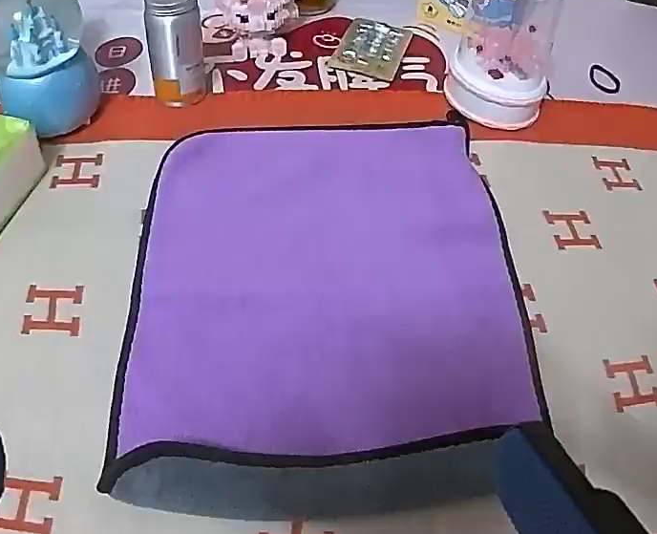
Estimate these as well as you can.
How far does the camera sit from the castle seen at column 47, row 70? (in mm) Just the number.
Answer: 464
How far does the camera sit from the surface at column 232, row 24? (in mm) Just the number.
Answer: 578
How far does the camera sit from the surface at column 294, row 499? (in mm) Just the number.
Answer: 333
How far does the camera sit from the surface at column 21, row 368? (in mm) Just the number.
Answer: 370
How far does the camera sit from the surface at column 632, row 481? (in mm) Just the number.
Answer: 358
